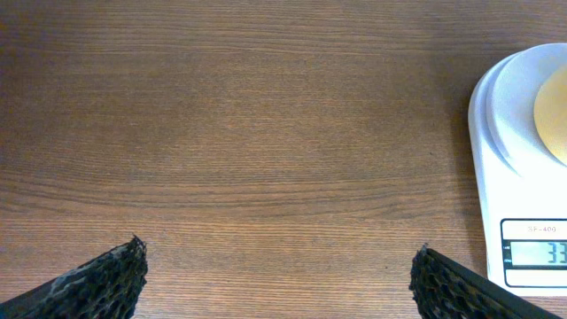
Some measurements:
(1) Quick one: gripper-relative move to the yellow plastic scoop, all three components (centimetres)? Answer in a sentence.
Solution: The end effector reaches the yellow plastic scoop with its fingertips after moving 20.1 cm to the right, 1.3 cm up and 14.0 cm forward.
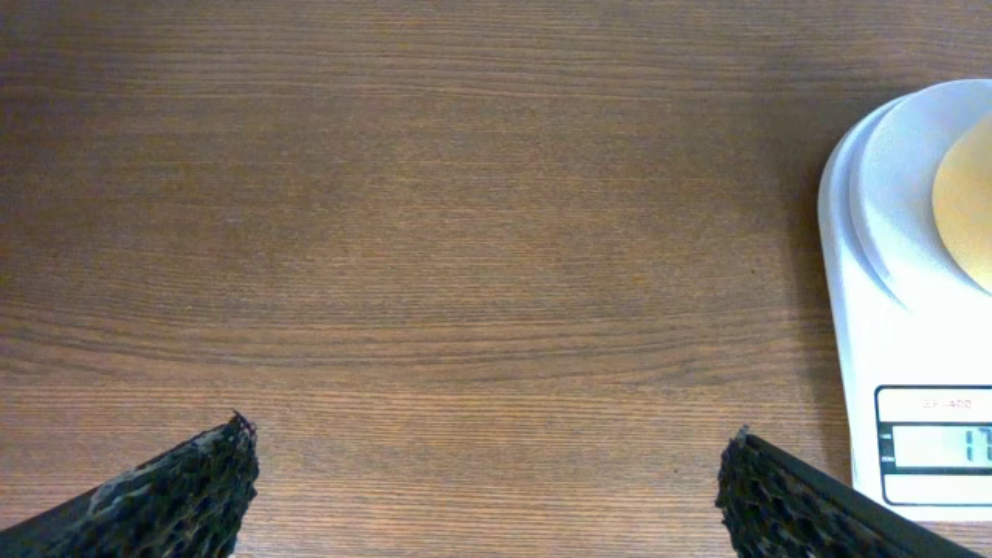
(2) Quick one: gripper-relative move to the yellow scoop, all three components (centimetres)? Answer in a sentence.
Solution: The end effector reaches the yellow scoop with its fingertips after moving 20.0 cm to the right, 1.5 cm up and 14.0 cm forward.
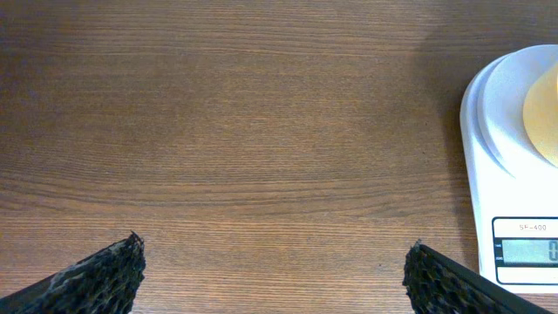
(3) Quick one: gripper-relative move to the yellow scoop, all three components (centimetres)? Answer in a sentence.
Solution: The end effector reaches the yellow scoop with its fingertips after moving 20.3 cm to the right, 1.7 cm up and 14.4 cm forward.
